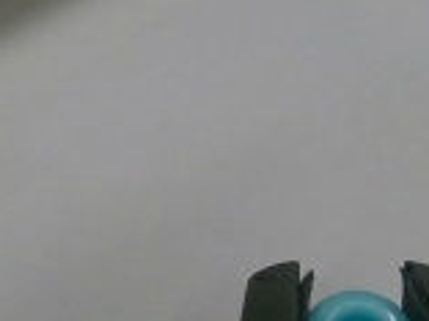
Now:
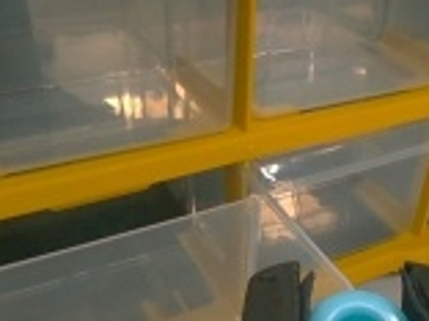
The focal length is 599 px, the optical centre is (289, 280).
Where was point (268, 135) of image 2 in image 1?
out of view
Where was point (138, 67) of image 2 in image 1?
out of view
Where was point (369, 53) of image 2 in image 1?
out of view
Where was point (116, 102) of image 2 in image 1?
out of view
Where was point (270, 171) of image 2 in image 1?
out of view
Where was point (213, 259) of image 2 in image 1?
out of view
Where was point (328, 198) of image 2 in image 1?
out of view
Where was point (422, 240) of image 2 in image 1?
out of view
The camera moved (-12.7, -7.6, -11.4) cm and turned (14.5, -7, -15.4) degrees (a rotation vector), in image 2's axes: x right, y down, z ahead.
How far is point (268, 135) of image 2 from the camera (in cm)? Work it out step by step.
Same point in image 1: out of view, so can't triangulate
Depth by eye ≈ 24.4 cm
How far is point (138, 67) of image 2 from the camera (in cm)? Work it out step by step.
Same point in image 1: out of view, so can't triangulate
Depth by eye ≈ 20.4 cm
